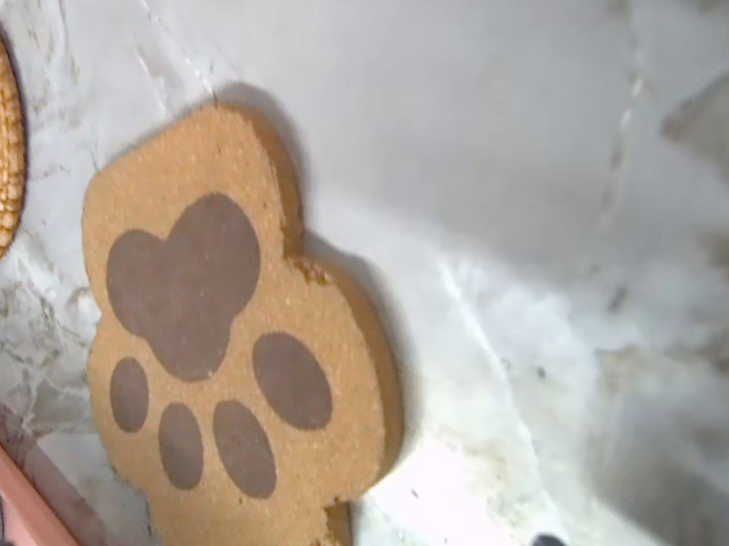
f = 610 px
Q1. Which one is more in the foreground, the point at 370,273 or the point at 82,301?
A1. point at 370,273

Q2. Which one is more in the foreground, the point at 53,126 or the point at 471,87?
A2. point at 471,87

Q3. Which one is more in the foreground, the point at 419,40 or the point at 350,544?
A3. point at 419,40

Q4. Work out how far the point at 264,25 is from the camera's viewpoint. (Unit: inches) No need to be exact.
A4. 5

